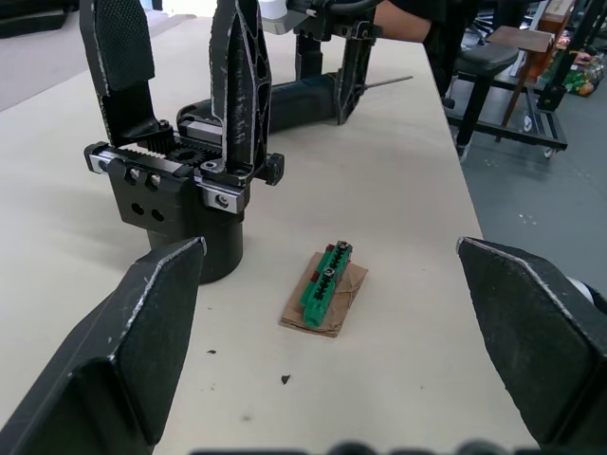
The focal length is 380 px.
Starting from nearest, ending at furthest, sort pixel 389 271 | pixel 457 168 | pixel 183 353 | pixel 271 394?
1. pixel 183 353
2. pixel 271 394
3. pixel 389 271
4. pixel 457 168

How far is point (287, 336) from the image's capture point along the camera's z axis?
172 millimetres

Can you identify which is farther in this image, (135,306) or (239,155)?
(239,155)

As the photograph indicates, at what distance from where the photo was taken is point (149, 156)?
160 millimetres

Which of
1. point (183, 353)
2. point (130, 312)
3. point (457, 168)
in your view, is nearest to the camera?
point (130, 312)

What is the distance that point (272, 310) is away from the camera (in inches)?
7.19

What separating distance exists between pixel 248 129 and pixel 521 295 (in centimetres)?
11.0

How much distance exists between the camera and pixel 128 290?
0.069 m

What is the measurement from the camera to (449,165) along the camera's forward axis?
0.303 metres

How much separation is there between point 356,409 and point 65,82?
0.437 metres

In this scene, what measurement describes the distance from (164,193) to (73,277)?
8.6 centimetres

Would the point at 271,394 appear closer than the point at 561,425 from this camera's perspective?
No

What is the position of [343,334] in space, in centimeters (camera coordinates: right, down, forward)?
(1.9, 5.1, 17.4)

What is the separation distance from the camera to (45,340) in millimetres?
161

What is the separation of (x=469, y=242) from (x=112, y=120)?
0.151 meters

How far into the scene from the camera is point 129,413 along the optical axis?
0.207 ft

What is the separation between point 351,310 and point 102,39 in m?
0.156

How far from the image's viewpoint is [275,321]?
17.8cm

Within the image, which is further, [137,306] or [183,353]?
[183,353]

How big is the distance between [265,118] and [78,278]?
128 mm

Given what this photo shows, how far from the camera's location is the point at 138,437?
6.7 centimetres

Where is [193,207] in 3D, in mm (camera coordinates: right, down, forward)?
(-45, -7, 156)

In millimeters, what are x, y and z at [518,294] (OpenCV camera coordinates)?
(43, 14, 74)
